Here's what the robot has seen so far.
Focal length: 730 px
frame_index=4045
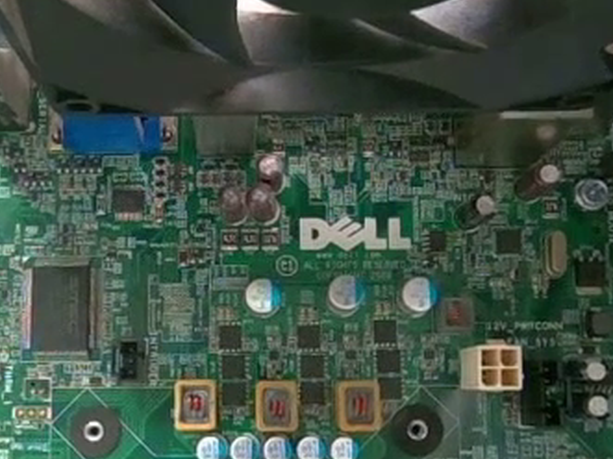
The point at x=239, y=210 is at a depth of 17.1 centimetres.
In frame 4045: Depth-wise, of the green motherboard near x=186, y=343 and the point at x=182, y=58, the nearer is the point at x=182, y=58.
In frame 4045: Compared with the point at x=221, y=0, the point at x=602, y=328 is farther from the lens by 6.6 centimetres.
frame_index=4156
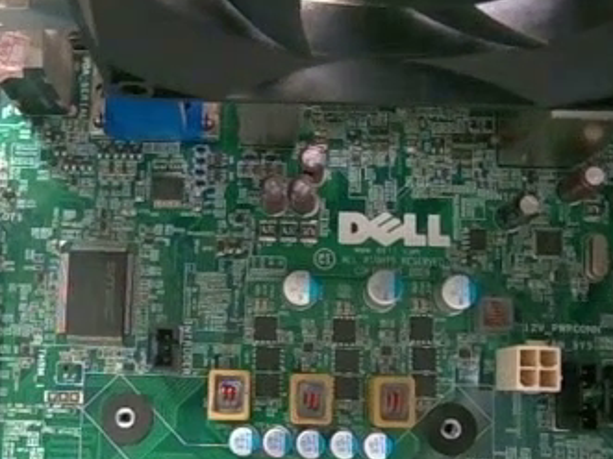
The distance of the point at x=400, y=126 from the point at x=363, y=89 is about 5.5 centimetres.
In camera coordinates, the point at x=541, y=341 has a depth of 16.5 centimetres.
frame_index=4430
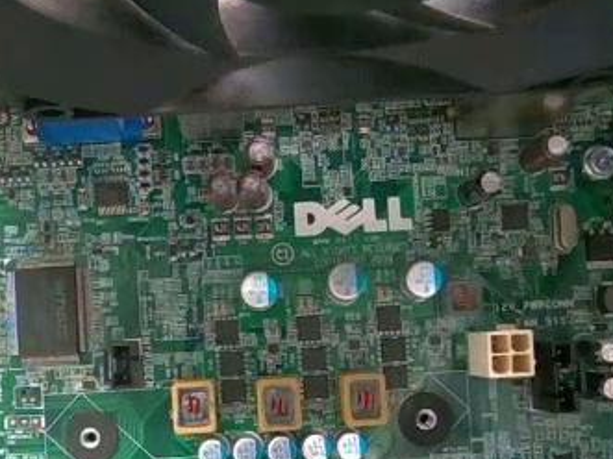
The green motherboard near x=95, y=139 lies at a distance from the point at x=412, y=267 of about 7.4 centimetres.
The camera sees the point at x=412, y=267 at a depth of 15.9 centimetres.
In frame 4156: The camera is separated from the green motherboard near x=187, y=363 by 16.7 centimetres.
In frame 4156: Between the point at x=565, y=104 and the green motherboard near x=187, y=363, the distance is 9.5 centimetres.
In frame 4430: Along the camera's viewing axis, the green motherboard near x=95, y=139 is 16.1 centimetres out.
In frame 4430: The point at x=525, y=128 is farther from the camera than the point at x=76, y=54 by 7.1 centimetres.
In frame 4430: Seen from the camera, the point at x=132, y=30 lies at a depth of 10.5 centimetres.
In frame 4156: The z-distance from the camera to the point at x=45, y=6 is 14.6 centimetres.
